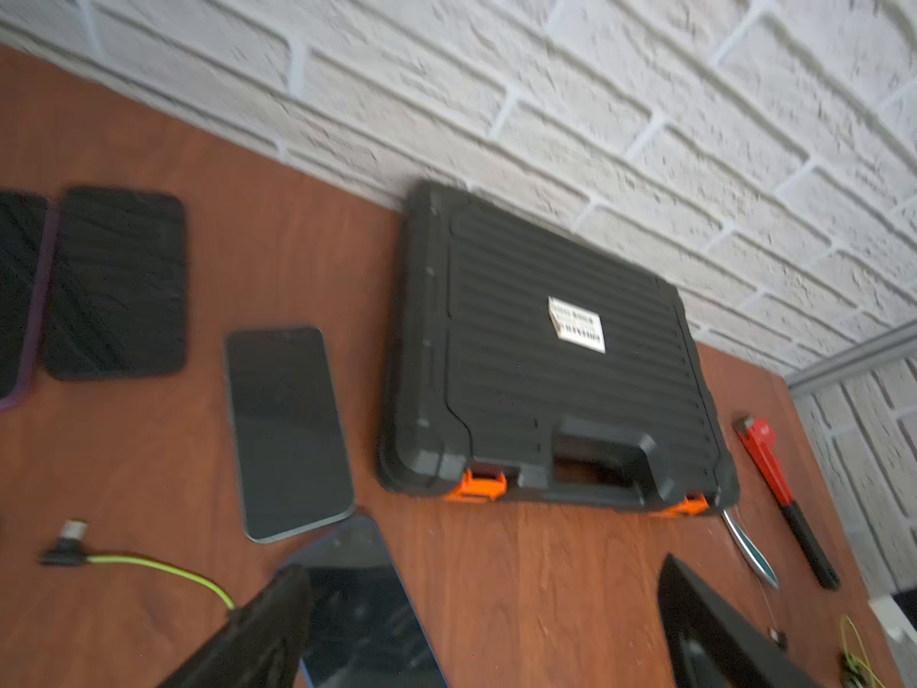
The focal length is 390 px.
1. Can you tell me the distance from the gripper's fingers to the dark angled plug? Tell me briefly.
Around 0.263 meters to the dark angled plug.
2. In a straight line, how far is the blue-edged phone at pixel (367, 638) from the fingertips? Tell me briefly.
Estimated at 0.221 meters.
